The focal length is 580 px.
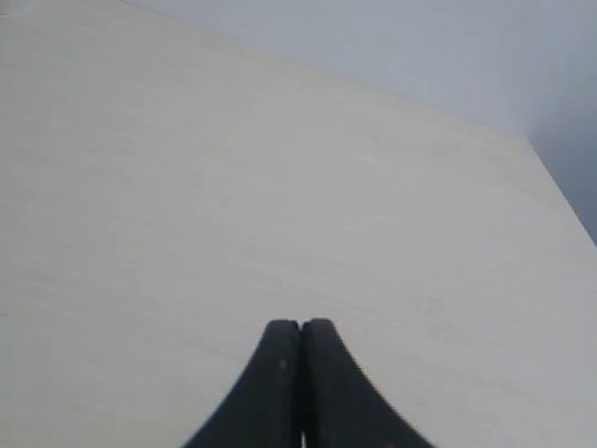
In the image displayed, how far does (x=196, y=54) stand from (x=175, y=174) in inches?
8.41

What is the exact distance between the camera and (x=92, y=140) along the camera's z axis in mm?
431

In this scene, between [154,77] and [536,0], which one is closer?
[154,77]

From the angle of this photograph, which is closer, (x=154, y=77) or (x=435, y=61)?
(x=154, y=77)

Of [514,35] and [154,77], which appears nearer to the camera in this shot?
[154,77]

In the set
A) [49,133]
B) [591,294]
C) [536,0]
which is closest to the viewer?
[49,133]

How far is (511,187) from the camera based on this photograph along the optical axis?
628 mm

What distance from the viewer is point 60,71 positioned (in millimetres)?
484

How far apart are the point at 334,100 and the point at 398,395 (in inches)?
14.54

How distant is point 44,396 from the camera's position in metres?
0.276

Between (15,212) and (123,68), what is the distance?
218mm

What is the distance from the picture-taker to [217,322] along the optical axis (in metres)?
0.346

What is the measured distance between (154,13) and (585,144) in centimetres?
55.3

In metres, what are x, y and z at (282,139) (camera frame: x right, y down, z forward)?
(-0.015, -0.078, 0.533)

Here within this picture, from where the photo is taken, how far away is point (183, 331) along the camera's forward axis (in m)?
0.333

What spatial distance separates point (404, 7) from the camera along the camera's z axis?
632 millimetres

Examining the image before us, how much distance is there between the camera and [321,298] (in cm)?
39.3

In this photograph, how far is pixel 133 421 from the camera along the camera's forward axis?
0.283 m

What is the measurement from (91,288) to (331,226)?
19.6cm

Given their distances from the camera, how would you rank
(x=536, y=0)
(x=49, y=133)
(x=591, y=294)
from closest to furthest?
(x=49, y=133) < (x=591, y=294) < (x=536, y=0)

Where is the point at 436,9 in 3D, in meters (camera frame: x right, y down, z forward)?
(0.152, -0.236, 0.634)

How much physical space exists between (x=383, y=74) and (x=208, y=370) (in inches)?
18.57

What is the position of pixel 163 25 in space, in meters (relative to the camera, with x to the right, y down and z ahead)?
(-0.146, -0.215, 0.621)
